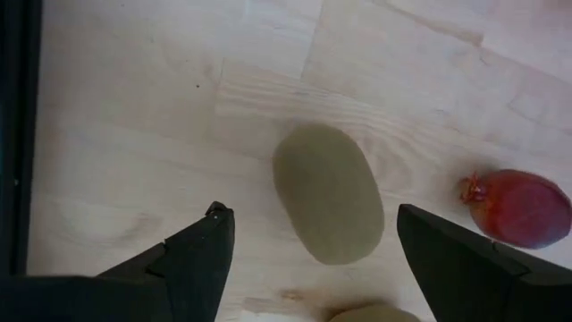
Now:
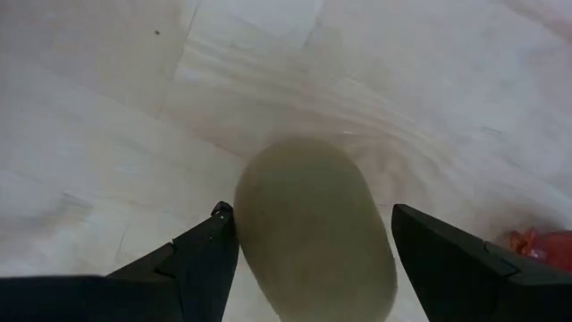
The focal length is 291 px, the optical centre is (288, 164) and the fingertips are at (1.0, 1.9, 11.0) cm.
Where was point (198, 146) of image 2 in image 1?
[237, 159]
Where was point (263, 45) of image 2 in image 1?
[273, 81]
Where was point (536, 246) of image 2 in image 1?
[480, 184]
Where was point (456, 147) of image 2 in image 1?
[416, 127]
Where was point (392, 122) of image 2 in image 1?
[371, 117]
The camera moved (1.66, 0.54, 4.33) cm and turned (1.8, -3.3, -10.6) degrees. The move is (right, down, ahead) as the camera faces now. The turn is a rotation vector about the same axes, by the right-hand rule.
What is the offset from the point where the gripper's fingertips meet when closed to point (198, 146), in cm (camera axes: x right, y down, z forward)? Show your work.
Match in image 1: (237, 159)
Lens distortion: small
Without the rotation = (237, 159) rotated by (-1.8, 3.3, 10.6) degrees = (255, 160)
Shift in x = 255 - 198 = 57 px
Pixels from centre = 255 - 288 = -33 px
Depth = (focal length · move right - pixels from centre · move ahead) / shift = (291 · 1.66 - (-33) · 4.33) / 57 = (483.06 - (-142.89)) / 57 = 625.95 / 57 = 11.0 cm
Right of the camera = (x - centre x) · depth / focal length = (198 - 288) · 11.0 / 291 = -3.4 cm
Down from the camera = (y - centre y) · depth / focal length = (146 - 164) · 11.0 / 291 = -0.7 cm
Offset = (right, down, depth) - fingertips = (-3.4, -0.7, 11.0) - (1.0, 1.9, 11.0) = (-4.4, -2.6, 0.0) cm
Would closing now pinch that exact spot? no
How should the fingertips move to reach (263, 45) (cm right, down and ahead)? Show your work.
Match in image 1: (273, 81)
Lens distortion: small
Without the rotation = (273, 81) rotated by (-1.8, 3.3, 10.6) degrees = (304, 91)
Shift in y = 91 - 45 = 46 px
Pixels from centre = 91 - 164 = -73 px
Depth = (focal length · move down - pixels from centre · move ahead) / shift = (291 · 0.54 - (-73) · 4.33) / 46 = (157.14 - (-316.09)) / 46 = 473.23 / 46 = 10.3 cm
Right of the camera = (x - centre x) · depth / focal length = (263 - 288) · 10.3 / 291 = -0.9 cm
Down from the camera = (y - centre y) · depth / focal length = (45 - 164) · 10.3 / 291 = -4.2 cm
Offset = (right, down, depth) - fingertips = (-0.9, -4.2, 10.3) - (1.0, 1.9, 11.0) = (-1.9, -6.1, -0.7) cm
Would closing now pinch that exact spot? no
